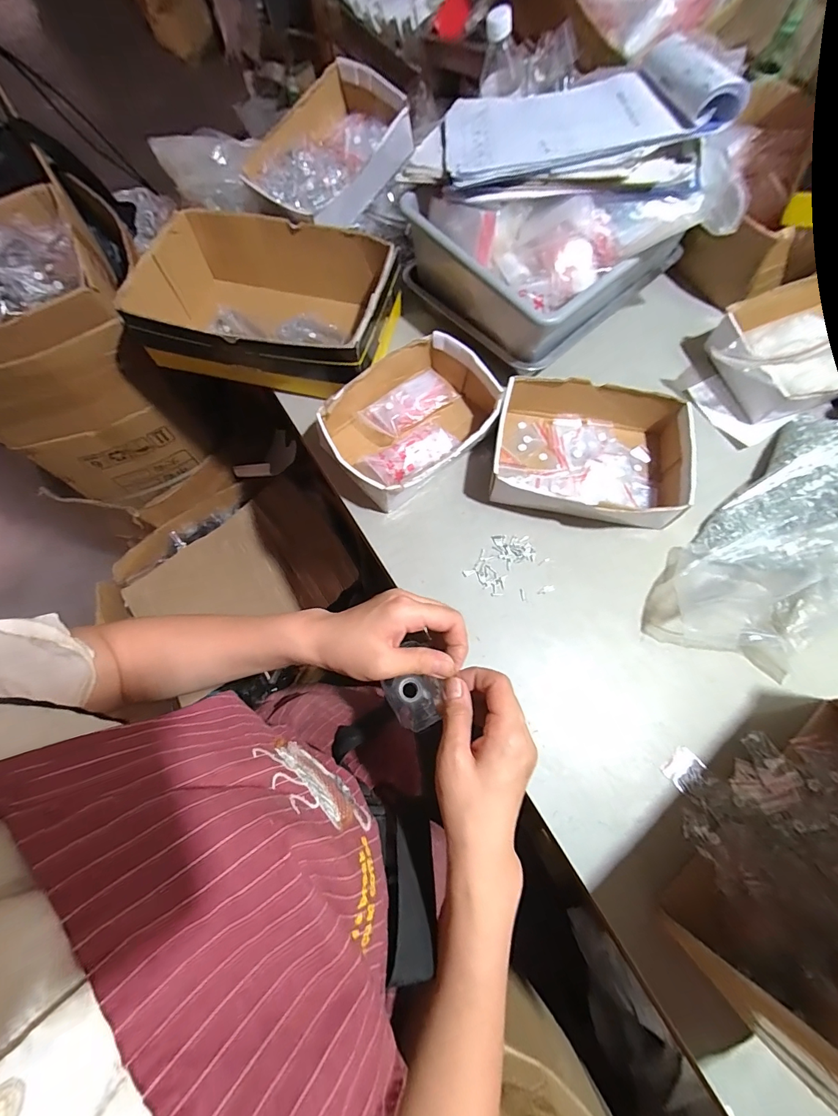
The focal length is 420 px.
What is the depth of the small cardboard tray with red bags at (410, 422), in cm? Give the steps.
Opposite edges: (344, 470), (479, 358)
Actual size: about 24.4 cm
Size in pixels = sqrt((479 - 344)^2 + (470 - 358)^2) = 175 px
Distance = focal length * actual size / size in pixels = 420 * 24.4 / 175 = 58.6 cm
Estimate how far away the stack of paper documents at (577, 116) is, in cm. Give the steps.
Opposite edges: (443, 171), (744, 78)
Actual size: about 39.8 cm
Size in pixels = sqrt((744 - 443)^2 + (171 - 78)^2) = 315 px
Distance = focal length * actual size / size in pixels = 420 * 39.8 / 315 = 53.1 cm
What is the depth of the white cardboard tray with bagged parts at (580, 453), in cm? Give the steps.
Opposite edges: (496, 436), (695, 469)
Actual size: about 27.0 cm
Size in pixels = sqrt((695 - 496)^2 + (469 - 436)^2) = 202 px
Distance = focal length * actual size / size in pixels = 420 * 27.0 / 202 = 56.1 cm
